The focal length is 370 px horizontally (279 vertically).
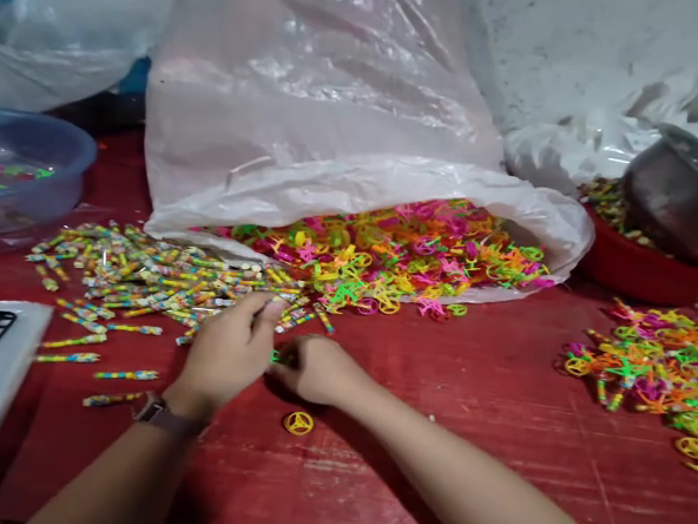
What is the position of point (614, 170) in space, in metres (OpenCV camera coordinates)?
(0.516, -0.225, 0.809)

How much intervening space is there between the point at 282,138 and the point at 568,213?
1.417 feet

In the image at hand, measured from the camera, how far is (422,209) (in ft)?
1.67

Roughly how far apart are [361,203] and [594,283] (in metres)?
0.54

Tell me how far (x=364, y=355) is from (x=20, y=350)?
391mm

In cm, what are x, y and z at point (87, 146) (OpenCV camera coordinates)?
(-41.0, -23.0, 61.3)

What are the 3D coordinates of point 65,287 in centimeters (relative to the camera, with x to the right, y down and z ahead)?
(-38.1, 4.5, 47.9)

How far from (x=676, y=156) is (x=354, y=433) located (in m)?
0.60

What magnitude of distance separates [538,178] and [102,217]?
35.32 inches

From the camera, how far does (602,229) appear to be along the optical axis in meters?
0.62

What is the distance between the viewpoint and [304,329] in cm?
47.6

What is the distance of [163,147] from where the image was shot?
603mm

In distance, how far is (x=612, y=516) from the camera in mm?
333

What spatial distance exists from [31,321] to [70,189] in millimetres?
317

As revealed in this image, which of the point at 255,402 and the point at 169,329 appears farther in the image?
the point at 169,329

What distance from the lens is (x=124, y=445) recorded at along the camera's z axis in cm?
23.9

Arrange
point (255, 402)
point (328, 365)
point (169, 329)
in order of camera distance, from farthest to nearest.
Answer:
point (169, 329), point (255, 402), point (328, 365)

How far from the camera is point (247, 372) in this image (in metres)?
0.29

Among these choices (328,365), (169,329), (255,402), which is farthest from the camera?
(169,329)

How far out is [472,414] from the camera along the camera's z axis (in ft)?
1.35

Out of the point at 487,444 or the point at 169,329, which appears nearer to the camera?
the point at 487,444

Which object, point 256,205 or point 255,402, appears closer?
point 255,402

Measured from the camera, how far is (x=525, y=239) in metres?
0.70
